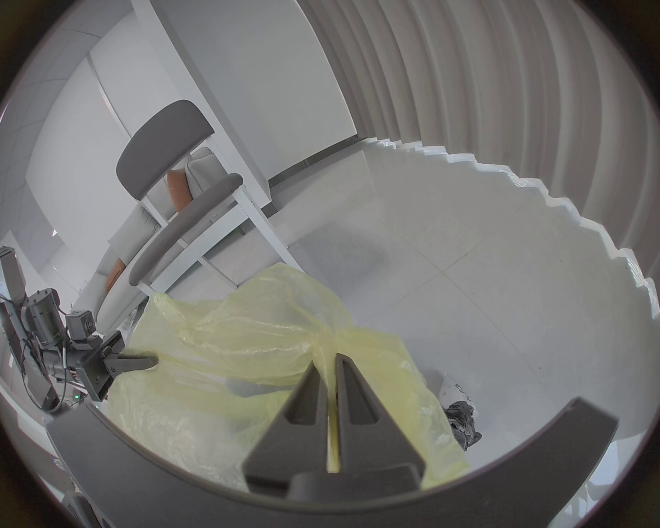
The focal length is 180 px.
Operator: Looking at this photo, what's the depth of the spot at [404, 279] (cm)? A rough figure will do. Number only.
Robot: 52
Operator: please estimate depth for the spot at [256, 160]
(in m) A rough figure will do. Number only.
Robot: 1.53
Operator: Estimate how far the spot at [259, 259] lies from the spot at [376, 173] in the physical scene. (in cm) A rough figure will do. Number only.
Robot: 88
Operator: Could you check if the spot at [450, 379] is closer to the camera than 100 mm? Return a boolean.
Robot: False
